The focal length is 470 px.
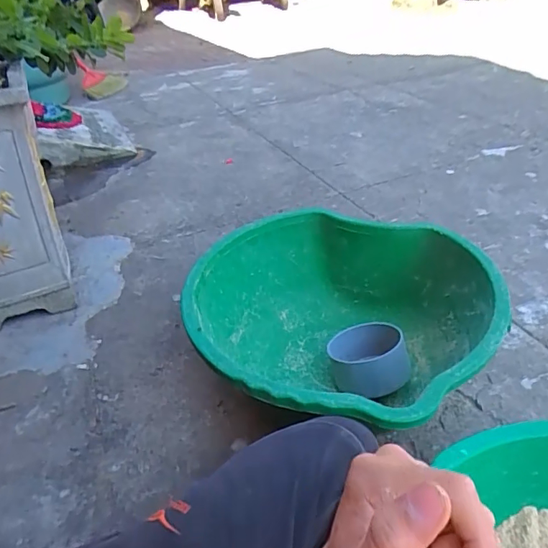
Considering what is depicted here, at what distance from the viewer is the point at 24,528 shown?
2.062 ft

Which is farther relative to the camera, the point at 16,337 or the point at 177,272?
the point at 177,272

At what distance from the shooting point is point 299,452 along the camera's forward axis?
17.89 inches

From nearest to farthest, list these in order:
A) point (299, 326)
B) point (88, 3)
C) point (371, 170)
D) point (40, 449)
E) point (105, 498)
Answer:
point (105, 498) → point (40, 449) → point (299, 326) → point (88, 3) → point (371, 170)

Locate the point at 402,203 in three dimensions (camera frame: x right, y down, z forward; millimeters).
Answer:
(356, -194, 1304)

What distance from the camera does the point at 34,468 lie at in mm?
700

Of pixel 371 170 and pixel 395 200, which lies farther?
pixel 371 170

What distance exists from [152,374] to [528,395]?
0.629 metres

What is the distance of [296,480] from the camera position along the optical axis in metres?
0.429

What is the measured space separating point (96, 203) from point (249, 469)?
1.212m

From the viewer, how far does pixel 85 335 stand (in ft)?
3.121

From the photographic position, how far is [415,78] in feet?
7.438

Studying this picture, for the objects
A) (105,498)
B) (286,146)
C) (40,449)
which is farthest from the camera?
(286,146)

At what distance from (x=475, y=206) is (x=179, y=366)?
2.895 feet

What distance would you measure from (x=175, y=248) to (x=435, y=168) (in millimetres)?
838

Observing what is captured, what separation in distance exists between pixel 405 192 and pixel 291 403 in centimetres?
94.4

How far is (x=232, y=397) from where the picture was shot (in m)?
0.781

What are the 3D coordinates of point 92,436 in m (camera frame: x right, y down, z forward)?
(-0.286, 0.256, 0.740)

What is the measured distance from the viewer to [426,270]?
829 millimetres

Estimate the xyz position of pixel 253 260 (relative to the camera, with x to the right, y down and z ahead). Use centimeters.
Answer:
(-3.8, -2.5, 86.7)

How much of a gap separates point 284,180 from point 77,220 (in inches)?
24.90

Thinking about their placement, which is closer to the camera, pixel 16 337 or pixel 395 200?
pixel 16 337

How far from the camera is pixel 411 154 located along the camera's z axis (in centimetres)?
149.8
